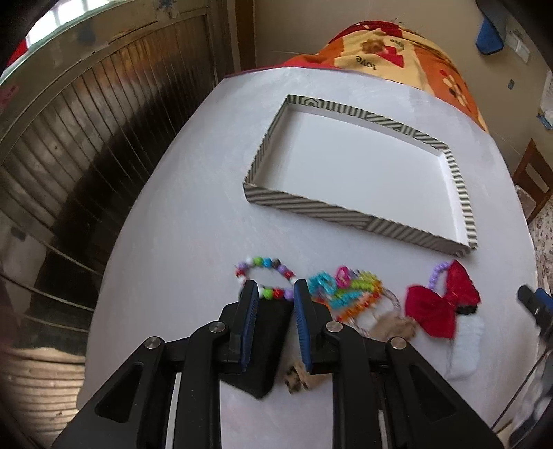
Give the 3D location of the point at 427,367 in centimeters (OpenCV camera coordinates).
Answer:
(5.2, 4.7, 4.8)

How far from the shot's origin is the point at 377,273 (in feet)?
0.72

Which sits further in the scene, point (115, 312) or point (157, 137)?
point (157, 137)

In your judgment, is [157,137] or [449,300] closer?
[449,300]

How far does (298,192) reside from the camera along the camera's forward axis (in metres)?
0.27

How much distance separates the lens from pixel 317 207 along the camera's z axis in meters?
0.23

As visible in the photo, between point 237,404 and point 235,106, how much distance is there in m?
0.46

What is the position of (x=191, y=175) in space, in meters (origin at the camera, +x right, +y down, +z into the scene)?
(-0.121, -0.080, 0.280)

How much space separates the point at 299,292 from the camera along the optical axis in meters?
0.10

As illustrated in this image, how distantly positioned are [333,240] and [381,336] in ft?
0.40

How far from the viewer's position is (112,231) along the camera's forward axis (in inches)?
12.88

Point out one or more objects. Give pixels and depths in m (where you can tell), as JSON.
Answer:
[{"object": "red bow", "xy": [441, 304], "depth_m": 0.179}, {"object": "striped tray", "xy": [307, 202], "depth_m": 0.227}, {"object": "beaded bracelet", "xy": [265, 278]}, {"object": "white tablecloth", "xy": [180, 214], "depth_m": 0.252}]

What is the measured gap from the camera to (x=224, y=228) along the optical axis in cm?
24.4

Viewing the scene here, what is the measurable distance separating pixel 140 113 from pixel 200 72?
25.0cm

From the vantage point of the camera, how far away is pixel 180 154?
0.30m

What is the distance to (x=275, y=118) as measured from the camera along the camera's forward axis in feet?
0.95

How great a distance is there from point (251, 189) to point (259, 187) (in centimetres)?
1.1

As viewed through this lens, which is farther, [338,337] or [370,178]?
[370,178]
